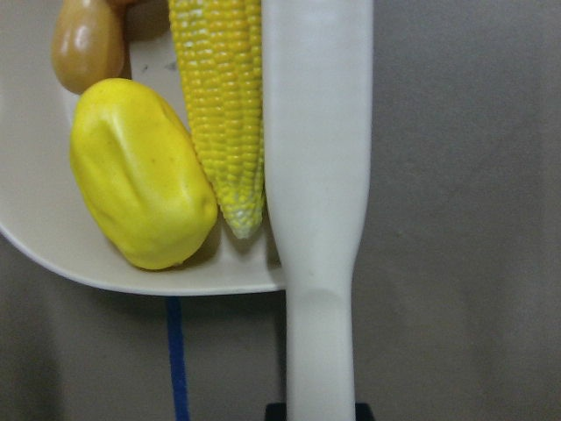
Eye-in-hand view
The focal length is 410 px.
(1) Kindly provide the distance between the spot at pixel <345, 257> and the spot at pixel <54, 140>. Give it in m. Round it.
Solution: About 0.19 m apart.
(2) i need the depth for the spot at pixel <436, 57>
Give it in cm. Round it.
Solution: 20 cm.
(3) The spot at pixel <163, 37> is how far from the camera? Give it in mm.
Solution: It's roughly 221 mm from the lens.
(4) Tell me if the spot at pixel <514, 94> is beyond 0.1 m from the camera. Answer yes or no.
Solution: Yes
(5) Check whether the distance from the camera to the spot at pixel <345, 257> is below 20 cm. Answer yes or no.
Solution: Yes
